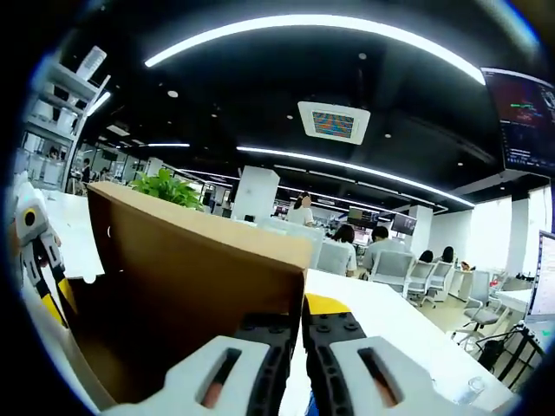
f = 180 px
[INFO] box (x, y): [192, 286]
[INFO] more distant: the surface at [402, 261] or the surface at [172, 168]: the surface at [172, 168]
